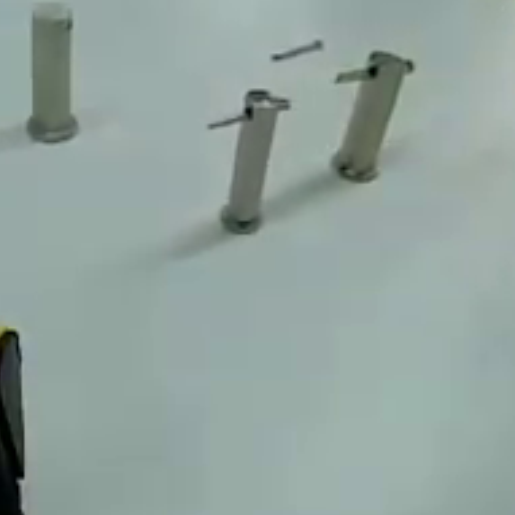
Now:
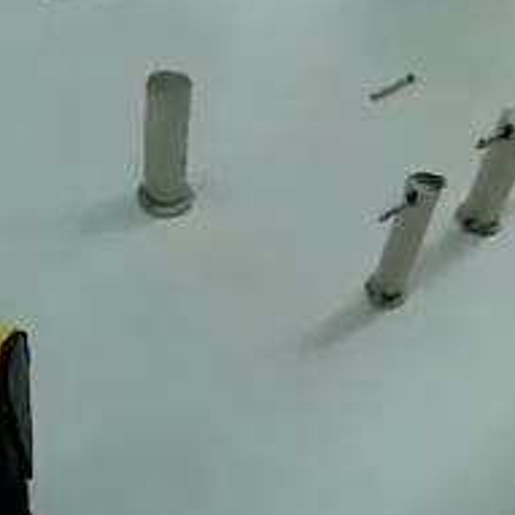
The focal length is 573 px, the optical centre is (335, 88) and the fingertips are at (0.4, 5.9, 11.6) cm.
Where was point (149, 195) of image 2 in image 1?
[37, 124]
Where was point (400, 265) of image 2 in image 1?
[250, 190]
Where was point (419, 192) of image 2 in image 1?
[256, 108]
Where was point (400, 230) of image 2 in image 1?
[244, 151]
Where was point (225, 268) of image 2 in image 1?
[91, 187]
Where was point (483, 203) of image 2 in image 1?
[358, 149]
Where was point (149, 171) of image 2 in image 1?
[37, 103]
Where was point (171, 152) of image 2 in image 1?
[55, 86]
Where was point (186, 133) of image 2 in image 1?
[68, 70]
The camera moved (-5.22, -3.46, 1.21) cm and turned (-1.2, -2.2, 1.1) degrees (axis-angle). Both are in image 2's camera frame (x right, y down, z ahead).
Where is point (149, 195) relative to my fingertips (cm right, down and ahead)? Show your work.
In image 1: (37, 124)
Lens distortion: too large to triangulate
Depth by eye ≈ 25.0 cm
Right of the camera ≈ -8.5 cm
Down from the camera ≈ 4.9 cm
From the fingertips = (right, down, depth) − fingertips = (-8.5, 4.9, 25.0) − (0.4, 5.9, 11.6) = (-8.9, -1.0, 13.4) cm
Would closing now pinch that exact spot? no
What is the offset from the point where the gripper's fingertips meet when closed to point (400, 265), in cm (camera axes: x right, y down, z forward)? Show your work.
In image 1: (250, 190)
Lens distortion: small
Without the rotation = (250, 190) rotated by (1.2, 2.2, -1.1) degrees = (274, 179)
Parallax in x = 274 − 400 = -126 px
Pixels from centre = 274 − 335 = -61 px
Depth = (focal length × move right − pixels from centre × move ahead) ÷ parallax = (573 × (-5.22) − (-61) × 1.21) ÷ (-126) = (-2991.06 − (-73.81)) ÷ (-126) = -2917.25 ÷ (-126) = 23.2 cm
Right of the camera ≈ 2.7 cm
Down from the camera ≈ 7.4 cm
From the fingertips = (right, down, depth) − fingertips = (2.7, 7.4, 23.2) − (0.4, 5.9, 11.6) = (2.3, 1.5, 11.6) cm
Would closing now pinch that exact spot? no
